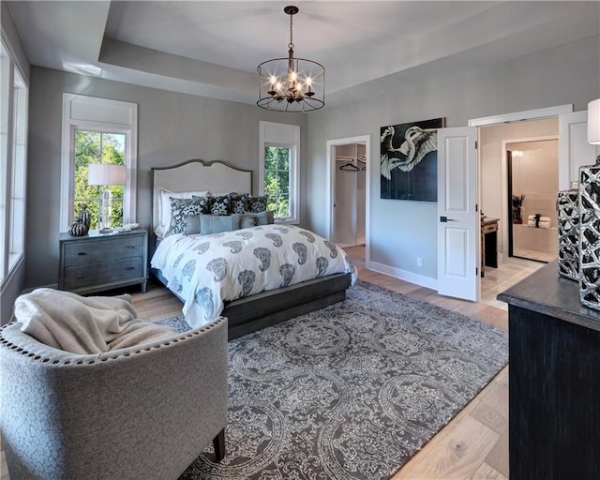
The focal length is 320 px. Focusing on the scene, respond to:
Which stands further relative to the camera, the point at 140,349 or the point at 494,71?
the point at 494,71

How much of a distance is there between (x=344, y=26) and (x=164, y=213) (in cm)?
312

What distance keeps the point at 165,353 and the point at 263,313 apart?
1836 millimetres

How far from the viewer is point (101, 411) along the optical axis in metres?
0.98

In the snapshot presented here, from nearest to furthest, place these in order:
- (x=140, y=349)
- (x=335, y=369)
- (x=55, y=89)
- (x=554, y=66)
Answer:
(x=140, y=349)
(x=335, y=369)
(x=554, y=66)
(x=55, y=89)

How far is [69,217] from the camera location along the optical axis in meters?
3.96

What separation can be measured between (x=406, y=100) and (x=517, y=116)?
1450 millimetres

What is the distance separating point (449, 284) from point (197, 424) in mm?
3456

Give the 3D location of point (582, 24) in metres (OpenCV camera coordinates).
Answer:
(2.36, -1.80, 2.71)

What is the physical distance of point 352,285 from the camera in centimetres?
374

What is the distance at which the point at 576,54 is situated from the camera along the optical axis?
2.98 meters

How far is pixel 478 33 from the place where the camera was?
10.2 feet

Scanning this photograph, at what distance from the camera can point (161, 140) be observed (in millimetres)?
4523

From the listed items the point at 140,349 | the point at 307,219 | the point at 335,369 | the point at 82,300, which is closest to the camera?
the point at 140,349

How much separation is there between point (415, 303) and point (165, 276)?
281 centimetres

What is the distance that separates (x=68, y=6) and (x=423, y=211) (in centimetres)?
413

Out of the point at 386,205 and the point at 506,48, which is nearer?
the point at 506,48

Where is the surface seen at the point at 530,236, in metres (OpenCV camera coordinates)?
(4.33, -0.06, 6.08)

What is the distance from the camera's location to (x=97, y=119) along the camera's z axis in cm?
403

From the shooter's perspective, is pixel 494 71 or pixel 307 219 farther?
pixel 307 219

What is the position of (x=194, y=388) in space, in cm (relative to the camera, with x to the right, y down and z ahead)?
(-41, 58, 126)

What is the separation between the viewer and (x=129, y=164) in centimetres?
429

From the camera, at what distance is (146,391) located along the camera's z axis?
1077 mm
